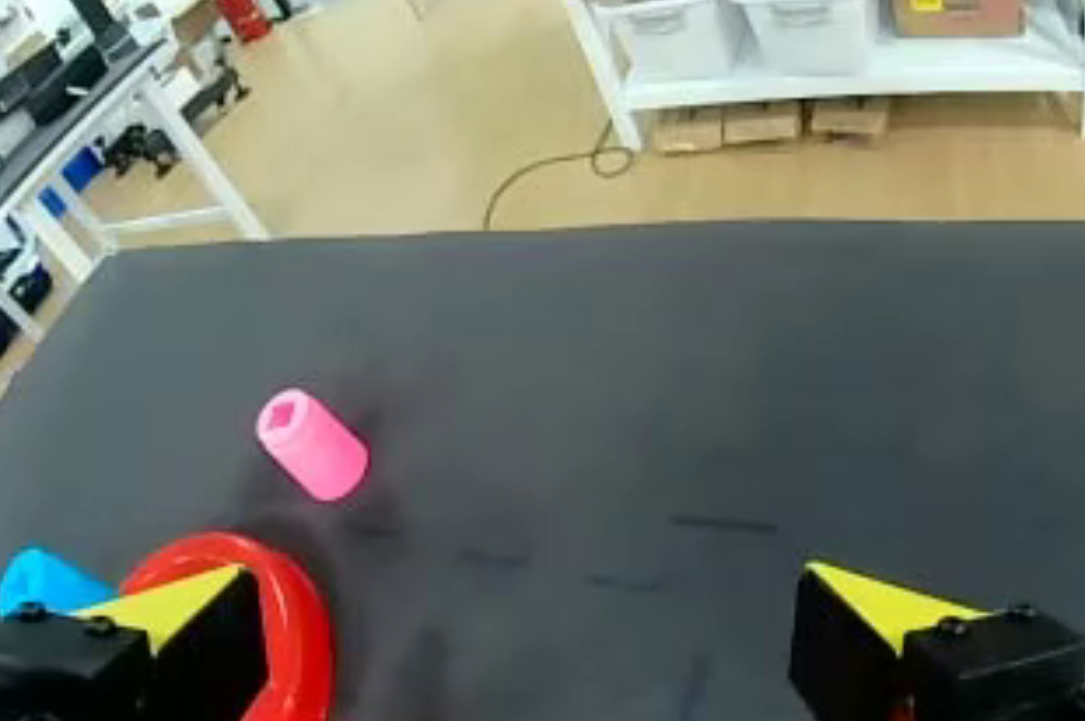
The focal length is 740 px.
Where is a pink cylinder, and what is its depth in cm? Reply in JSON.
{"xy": [295, 428], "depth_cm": 35.4}
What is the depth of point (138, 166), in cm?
337.5
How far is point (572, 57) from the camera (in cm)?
221.0
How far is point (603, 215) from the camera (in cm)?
162.5
